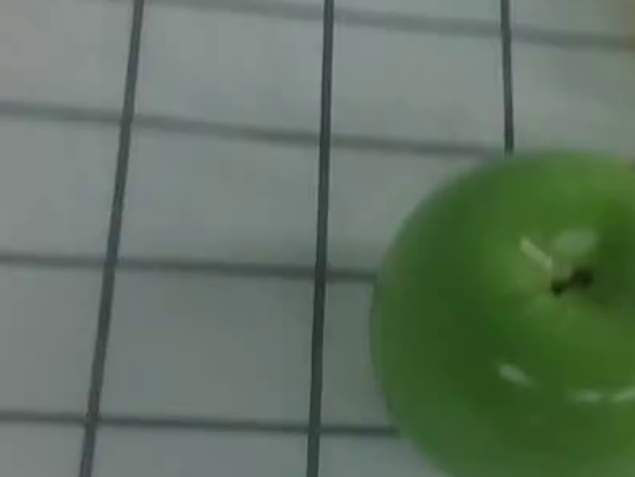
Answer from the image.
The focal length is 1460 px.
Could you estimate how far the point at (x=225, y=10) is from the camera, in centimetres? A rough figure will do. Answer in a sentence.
Along the camera's viewing axis, the point at (x=225, y=10) is 39 centimetres out.
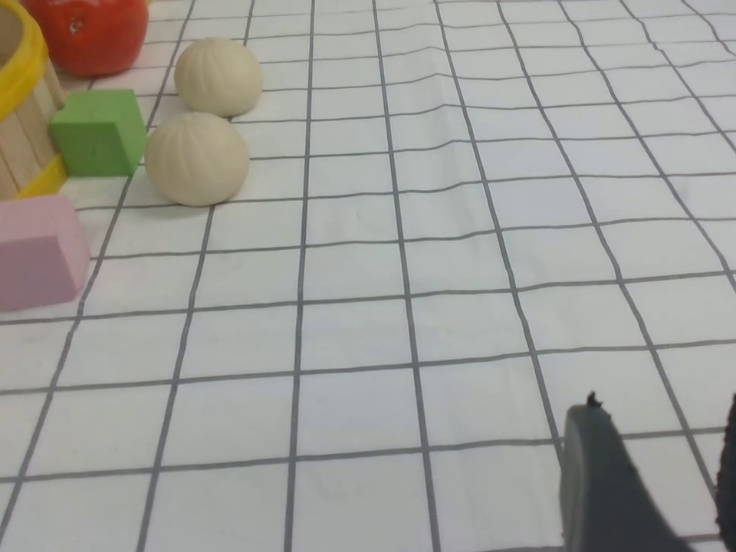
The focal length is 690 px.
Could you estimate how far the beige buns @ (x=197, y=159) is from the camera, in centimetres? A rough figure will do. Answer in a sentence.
Along the camera's viewing axis, the beige buns @ (x=197, y=159) is 35 centimetres out.
